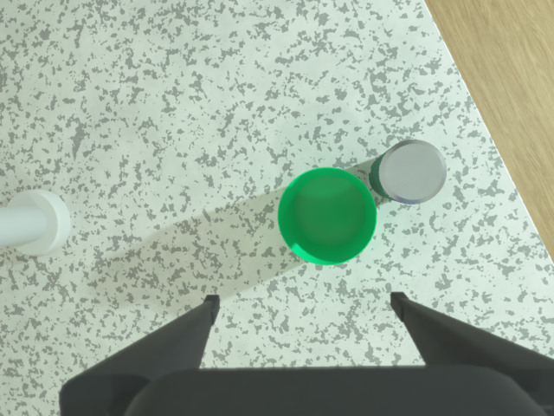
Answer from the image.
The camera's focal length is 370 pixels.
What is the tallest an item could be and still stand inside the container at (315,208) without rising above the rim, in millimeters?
Approximately 77 millimetres.
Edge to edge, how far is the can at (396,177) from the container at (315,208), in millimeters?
Approximately 8 millimetres.
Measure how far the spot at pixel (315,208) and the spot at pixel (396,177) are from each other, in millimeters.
Approximately 156 millimetres.
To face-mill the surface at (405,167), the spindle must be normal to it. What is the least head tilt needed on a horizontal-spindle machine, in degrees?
Approximately 90 deg.
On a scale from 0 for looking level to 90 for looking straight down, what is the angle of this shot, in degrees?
Approximately 79 deg.
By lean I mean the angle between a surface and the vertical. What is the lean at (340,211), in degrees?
Approximately 90 deg.
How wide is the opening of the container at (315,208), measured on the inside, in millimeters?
Approximately 96 millimetres.
